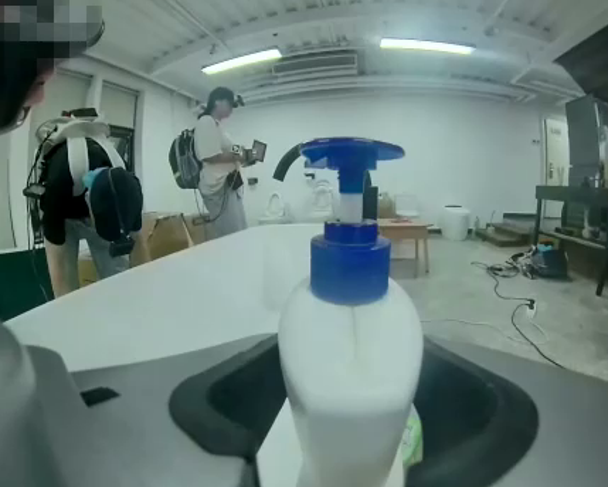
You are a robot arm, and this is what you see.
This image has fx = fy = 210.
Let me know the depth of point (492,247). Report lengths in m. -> Around 2.04 meters
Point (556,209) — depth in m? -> Around 2.23 meters
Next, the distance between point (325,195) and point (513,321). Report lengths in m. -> Around 2.93 meters
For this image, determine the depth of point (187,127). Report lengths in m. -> Around 3.46 meters
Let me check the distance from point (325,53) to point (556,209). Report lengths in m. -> Around 4.86 meters
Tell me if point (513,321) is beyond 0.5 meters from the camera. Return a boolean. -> True
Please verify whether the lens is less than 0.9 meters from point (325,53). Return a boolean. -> False
